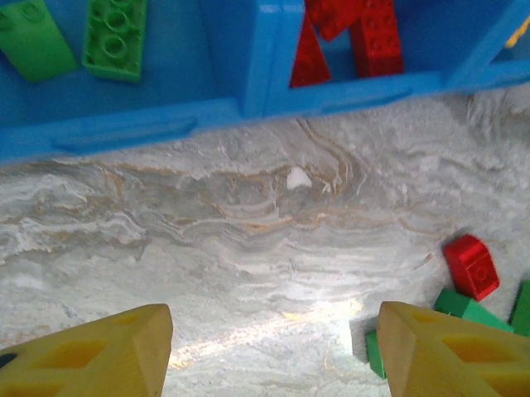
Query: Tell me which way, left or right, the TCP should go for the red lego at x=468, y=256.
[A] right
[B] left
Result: [A]
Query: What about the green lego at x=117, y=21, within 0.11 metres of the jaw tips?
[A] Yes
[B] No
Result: [B]
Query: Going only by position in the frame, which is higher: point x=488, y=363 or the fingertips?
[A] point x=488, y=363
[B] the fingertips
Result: [B]
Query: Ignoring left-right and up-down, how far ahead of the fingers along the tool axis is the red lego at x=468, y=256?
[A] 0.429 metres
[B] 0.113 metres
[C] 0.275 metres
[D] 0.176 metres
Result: [D]
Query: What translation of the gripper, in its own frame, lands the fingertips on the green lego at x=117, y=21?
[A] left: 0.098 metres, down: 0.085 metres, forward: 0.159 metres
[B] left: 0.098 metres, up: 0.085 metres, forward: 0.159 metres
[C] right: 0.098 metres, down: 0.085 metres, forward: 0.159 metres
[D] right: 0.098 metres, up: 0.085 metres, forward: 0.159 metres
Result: [B]
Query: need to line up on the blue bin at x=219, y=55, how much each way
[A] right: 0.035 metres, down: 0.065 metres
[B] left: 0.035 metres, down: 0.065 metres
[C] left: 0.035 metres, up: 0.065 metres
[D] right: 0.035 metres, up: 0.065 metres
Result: [C]
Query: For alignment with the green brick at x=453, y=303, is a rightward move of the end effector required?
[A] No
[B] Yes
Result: [B]
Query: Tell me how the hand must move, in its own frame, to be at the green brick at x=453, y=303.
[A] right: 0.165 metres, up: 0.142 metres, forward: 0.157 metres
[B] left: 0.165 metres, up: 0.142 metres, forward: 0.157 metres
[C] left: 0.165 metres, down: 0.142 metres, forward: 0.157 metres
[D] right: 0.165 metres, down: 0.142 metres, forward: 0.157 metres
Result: [D]
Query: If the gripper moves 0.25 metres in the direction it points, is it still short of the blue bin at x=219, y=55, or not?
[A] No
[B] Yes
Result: [A]
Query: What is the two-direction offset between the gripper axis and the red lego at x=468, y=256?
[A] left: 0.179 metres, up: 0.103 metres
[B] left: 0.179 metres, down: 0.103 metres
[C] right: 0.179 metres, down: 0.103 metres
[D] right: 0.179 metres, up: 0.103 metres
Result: [C]
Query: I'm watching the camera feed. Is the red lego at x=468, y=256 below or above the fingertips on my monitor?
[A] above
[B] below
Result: [A]
